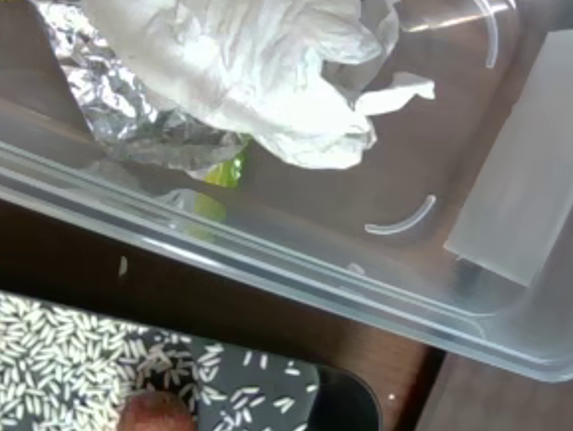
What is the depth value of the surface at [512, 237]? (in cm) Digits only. 21.2
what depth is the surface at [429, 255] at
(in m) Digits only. 0.258
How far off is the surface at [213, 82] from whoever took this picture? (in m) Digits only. 0.169
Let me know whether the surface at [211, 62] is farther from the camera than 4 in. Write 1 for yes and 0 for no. 1
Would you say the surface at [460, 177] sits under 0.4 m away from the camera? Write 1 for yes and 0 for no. 1
